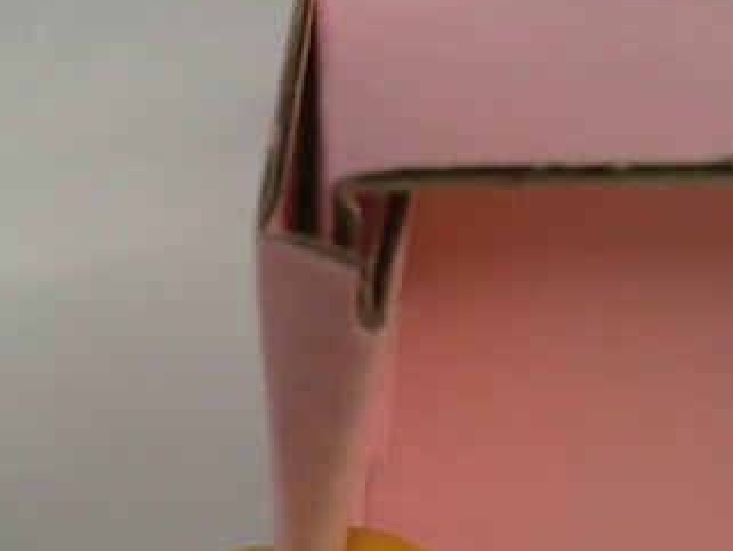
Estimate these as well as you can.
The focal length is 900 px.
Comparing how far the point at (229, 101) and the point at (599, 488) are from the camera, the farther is the point at (229, 101).
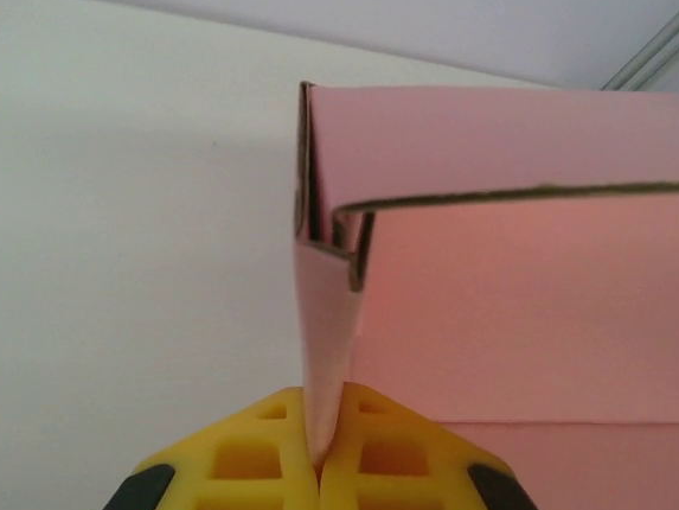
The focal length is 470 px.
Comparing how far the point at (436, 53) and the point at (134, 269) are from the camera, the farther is the point at (436, 53).
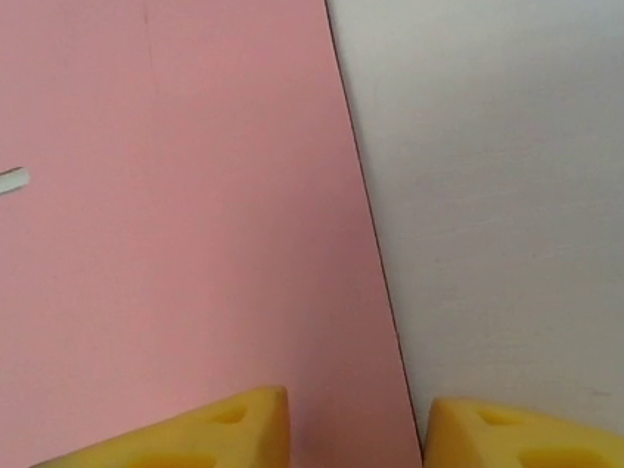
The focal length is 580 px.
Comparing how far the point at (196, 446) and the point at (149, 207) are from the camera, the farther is the point at (149, 207).
